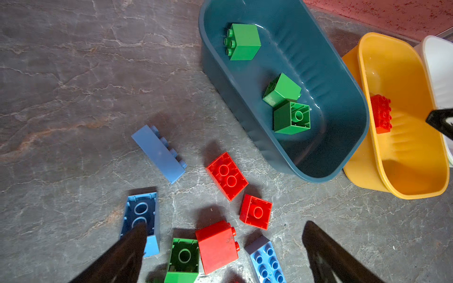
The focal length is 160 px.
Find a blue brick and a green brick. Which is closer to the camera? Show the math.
Blue brick: at (154, 145), depth ≈ 17.0 cm
Green brick: at (291, 116), depth ≈ 21.9 cm
Depths: 17.0 < 21.9
Closer to the camera: blue brick
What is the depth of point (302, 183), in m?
0.252
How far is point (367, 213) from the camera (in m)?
0.281
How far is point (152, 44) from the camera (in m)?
0.220
